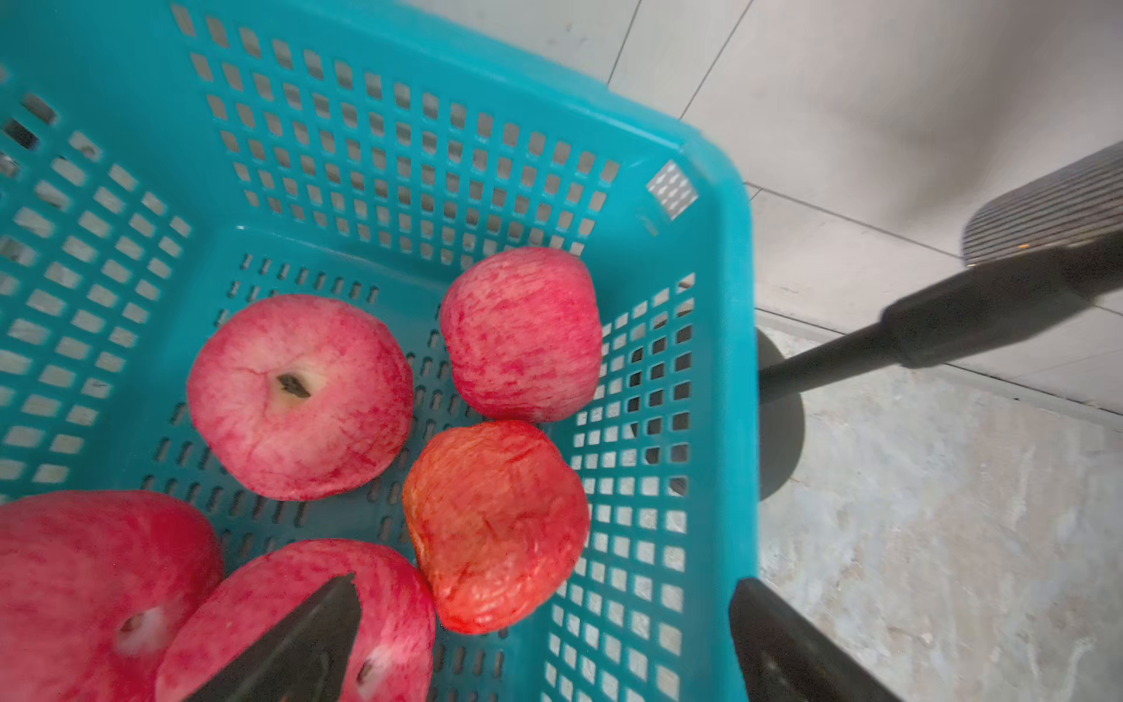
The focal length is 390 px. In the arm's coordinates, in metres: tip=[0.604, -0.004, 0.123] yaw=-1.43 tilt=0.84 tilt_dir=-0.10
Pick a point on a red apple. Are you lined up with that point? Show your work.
Red apple: pixel (302, 378)
Where the gripper would land if lowered vertically: (520, 569)
Offset right in the image ≈ -0.072 m
Offset up in the image ≈ 0.056 m
Image right, in the arm's axes = (cos(yaw), sin(yaw)) = (cos(-1.43), sin(-1.43)) = (0.140, -0.990)
Image up, in the arm's axes = (-sin(yaw), cos(yaw)) = (0.990, 0.140)
Move = offset right · image right + offset up · image up = -0.072 · (0.140, -0.990) + 0.056 · (0.990, 0.140) = (0.045, 0.079) m
Target = tip + move = (0.604, -0.004) + (0.045, 0.079) = (0.649, 0.075) m
Distance to move = √(0.045² + 0.079²) = 0.091 m
Lined up (within 0.02 m)? 0.091 ≥ 0.02, so no
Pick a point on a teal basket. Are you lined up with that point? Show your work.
Teal basket: pixel (243, 152)
Where the gripper would land if lowered vertically: (520, 569)
Offset right in the image ≈ -0.118 m
Offset up in the image ≈ 0.153 m
Image right, in the arm's axes = (cos(yaw), sin(yaw)) = (cos(-1.43), sin(-1.43)) = (0.140, -0.990)
Image up, in the arm's axes = (-sin(yaw), cos(yaw)) = (0.990, 0.140)
Move = offset right · image right + offset up · image up = -0.118 · (0.140, -0.990) + 0.153 · (0.990, 0.140) = (0.135, 0.138) m
Target = tip + move = (0.604, -0.004) + (0.135, 0.138) = (0.739, 0.134) m
Distance to move = √(0.135² + 0.138²) = 0.193 m
Lined up (within 0.02 m)? 0.193 ≥ 0.02, so no
